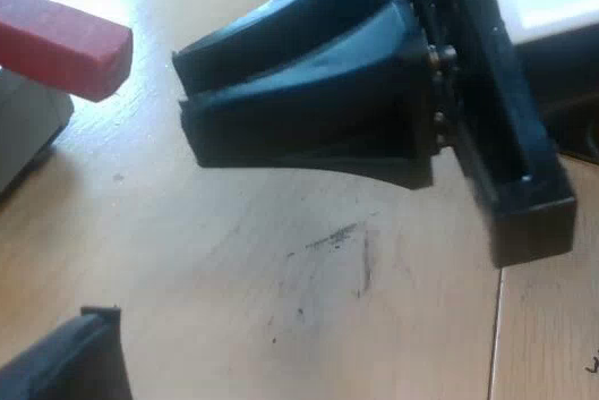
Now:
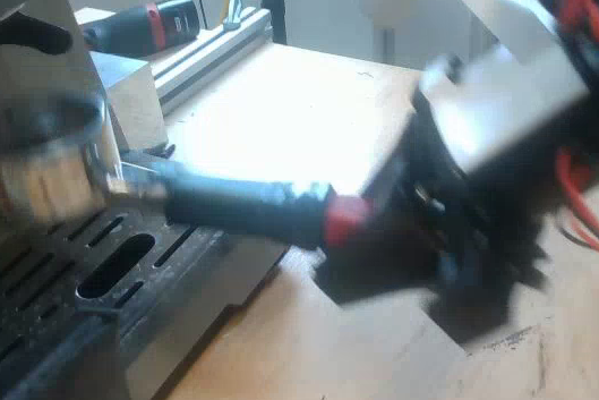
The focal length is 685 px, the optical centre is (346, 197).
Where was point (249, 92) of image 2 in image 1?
out of view
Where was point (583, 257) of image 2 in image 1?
hidden
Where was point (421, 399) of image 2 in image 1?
[236, 306]
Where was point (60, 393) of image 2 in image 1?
on the gripper
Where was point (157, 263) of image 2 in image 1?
out of view
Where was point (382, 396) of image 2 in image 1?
[188, 303]
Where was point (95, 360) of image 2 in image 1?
on the gripper
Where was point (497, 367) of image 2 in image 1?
[320, 268]
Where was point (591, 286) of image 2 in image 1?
hidden
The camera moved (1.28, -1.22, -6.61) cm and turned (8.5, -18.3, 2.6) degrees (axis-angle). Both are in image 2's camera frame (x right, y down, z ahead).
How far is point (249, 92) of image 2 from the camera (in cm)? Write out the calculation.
In image 1: out of view, so can't triangulate
Depth ≈ 67.8 cm
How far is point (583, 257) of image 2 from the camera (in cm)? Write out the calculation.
In image 1: hidden, so can't triangulate
Depth ≈ 46.9 cm
